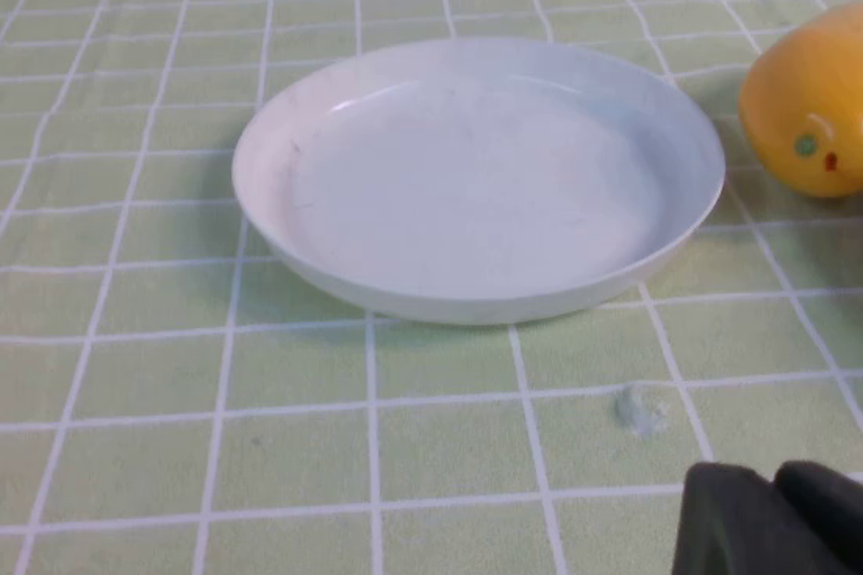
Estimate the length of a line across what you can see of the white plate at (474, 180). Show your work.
Real span ≈ 17.8 cm
Edge pixels: (237, 196), (724, 165)
Apparent span = √((724 − 237)² + (196 − 165)²) = 488 px
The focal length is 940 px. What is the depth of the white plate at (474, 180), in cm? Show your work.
Depth = focal length × real span ÷ apparent span = 940 × 17.8 ÷ 488 = 34.3 cm
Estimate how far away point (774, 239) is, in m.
0.34
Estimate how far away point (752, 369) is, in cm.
29.8
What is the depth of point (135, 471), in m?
0.28
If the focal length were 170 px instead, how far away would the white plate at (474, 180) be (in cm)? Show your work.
Depth = focal length × real span ÷ apparent span = 170 × 17.8 ÷ 488 = 6.2 cm
